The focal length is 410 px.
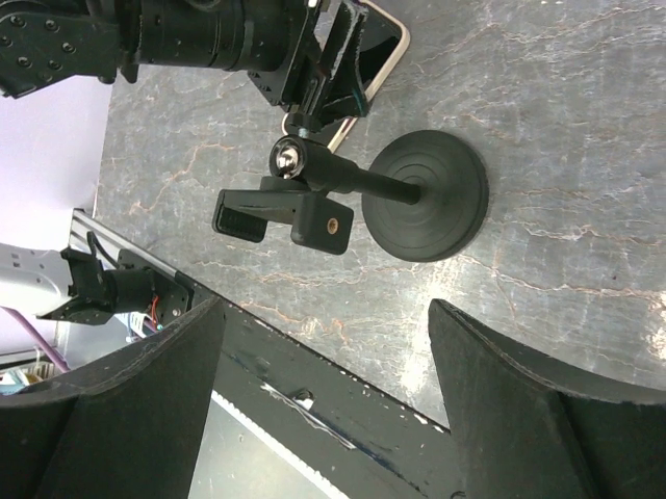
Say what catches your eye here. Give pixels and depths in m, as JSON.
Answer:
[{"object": "phone stand", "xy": [428, 198], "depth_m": 0.332}]

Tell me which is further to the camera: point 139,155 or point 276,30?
point 139,155

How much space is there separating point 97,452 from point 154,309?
1.818 feet

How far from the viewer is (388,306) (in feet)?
1.225

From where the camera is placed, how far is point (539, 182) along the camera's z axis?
30.0 centimetres

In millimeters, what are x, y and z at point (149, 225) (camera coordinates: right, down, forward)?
(-277, -39, 618)

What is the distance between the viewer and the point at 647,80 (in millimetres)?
262

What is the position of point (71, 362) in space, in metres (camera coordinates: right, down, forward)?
(-0.501, 0.216, 0.776)

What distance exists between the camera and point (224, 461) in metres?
0.504

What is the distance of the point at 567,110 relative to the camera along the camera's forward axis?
0.289 m

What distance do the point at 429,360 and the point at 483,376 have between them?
0.266 meters

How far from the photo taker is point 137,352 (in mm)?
94

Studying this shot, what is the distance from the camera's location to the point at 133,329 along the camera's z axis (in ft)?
2.101

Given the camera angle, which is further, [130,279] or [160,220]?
[160,220]

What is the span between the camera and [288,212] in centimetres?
19.4

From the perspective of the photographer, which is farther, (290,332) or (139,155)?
(139,155)

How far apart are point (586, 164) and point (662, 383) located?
150mm

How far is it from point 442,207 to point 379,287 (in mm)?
98
